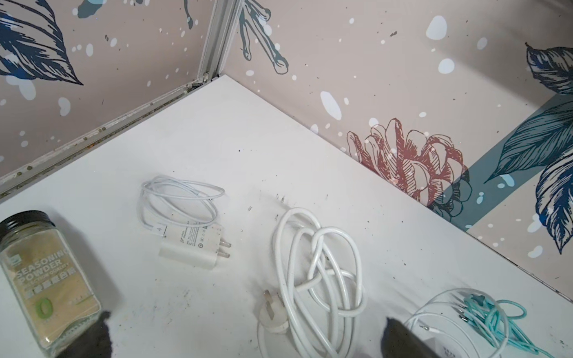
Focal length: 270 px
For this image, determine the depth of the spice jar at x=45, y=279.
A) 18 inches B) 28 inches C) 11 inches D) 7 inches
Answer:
D
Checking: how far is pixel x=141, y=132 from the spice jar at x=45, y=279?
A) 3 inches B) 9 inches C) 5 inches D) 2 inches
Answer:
B
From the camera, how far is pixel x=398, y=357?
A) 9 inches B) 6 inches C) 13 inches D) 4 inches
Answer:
D
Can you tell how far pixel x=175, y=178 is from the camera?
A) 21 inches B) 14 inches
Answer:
B
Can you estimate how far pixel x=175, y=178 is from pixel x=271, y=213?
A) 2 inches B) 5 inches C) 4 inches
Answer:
B
